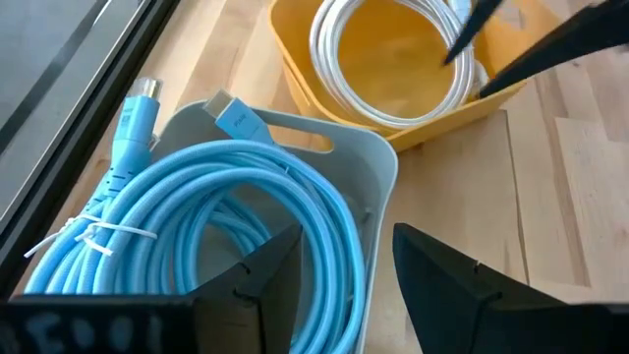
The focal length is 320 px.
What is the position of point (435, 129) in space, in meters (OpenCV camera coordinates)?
(0.096, -0.041, 0.258)

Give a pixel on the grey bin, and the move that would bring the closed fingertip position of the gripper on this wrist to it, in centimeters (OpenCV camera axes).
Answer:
[378, 197], offset (2.8, -0.9, 8.6)

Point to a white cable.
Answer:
[393, 59]

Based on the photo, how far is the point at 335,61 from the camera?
253 millimetres

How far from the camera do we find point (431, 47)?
33.3cm

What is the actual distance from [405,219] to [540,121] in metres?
0.173

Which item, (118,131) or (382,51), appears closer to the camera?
(118,131)

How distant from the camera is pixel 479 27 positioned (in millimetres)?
189

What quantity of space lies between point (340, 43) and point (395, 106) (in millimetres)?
86

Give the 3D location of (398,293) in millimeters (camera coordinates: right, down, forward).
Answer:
(58, 81, 228)

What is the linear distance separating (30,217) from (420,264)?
0.299m

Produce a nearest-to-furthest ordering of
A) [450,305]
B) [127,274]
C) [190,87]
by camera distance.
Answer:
[450,305] → [127,274] → [190,87]

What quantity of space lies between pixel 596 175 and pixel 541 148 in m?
0.048

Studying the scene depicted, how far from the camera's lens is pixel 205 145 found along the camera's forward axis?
15.9 cm

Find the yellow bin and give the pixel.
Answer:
(294, 50)

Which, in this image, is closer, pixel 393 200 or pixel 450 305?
pixel 450 305

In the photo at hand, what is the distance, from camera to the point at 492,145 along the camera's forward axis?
0.288 metres

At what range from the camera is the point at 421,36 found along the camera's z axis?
336 millimetres

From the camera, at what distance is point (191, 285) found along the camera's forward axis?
152 mm

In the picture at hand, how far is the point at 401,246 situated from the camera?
0.095 m
